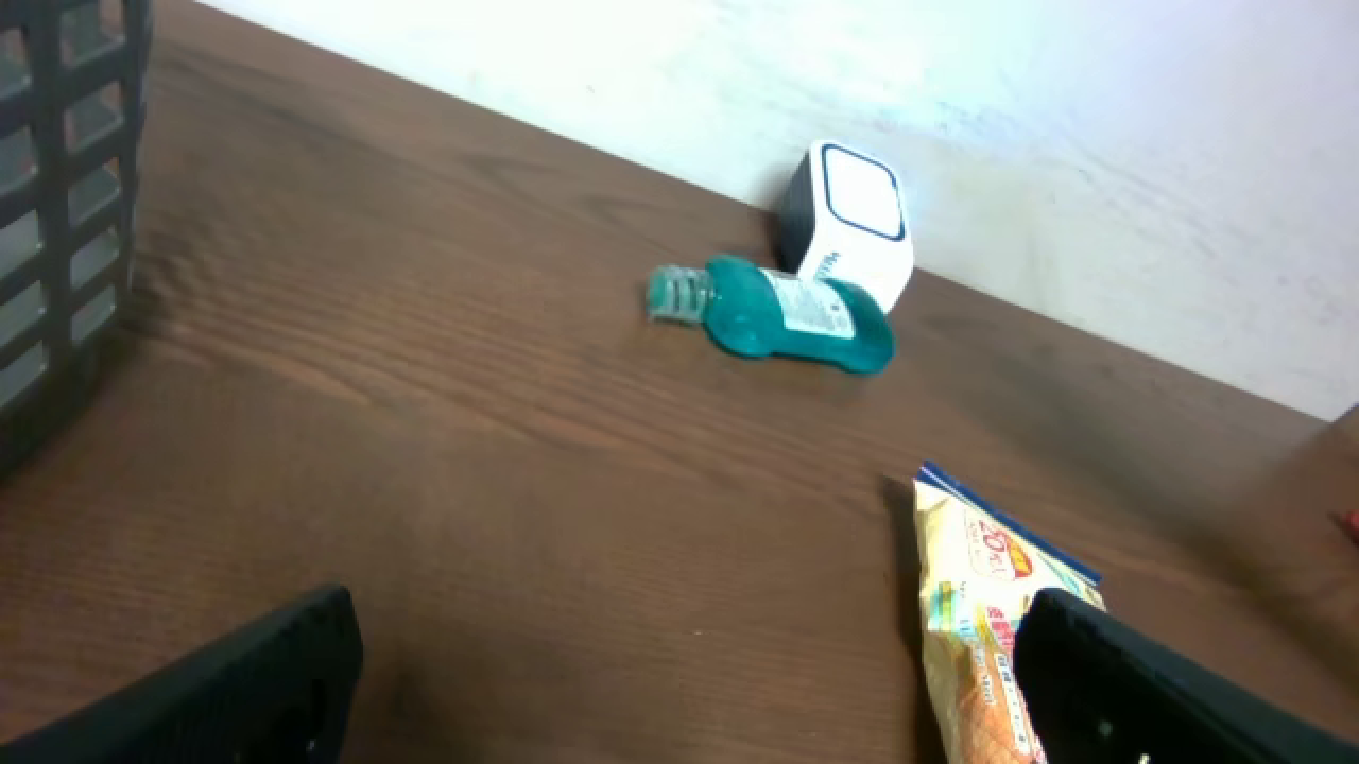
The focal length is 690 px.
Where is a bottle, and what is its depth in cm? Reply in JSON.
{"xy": [771, 315], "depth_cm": 42.2}
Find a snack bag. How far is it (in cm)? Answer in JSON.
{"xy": [988, 563], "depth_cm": 32.1}
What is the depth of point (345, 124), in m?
0.451
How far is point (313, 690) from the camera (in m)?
0.084
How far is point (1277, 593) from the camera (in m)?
0.497
